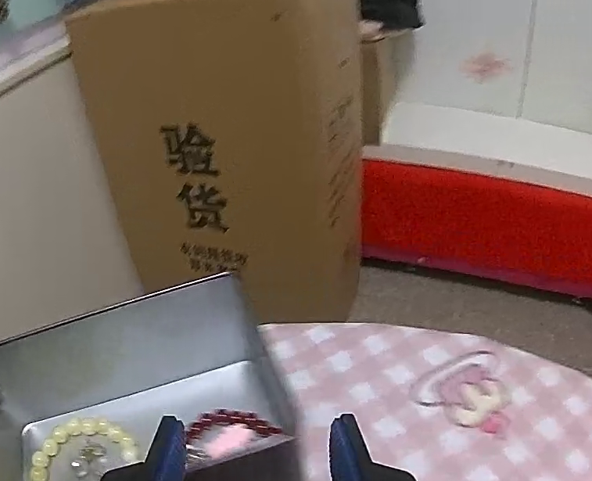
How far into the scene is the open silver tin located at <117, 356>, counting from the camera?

The camera is 228 mm from the open silver tin located at <117, 356>.

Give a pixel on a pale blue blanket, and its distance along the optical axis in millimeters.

This image doesn't seem to have a pale blue blanket in it.

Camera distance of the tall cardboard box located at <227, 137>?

Looks like 782 mm.

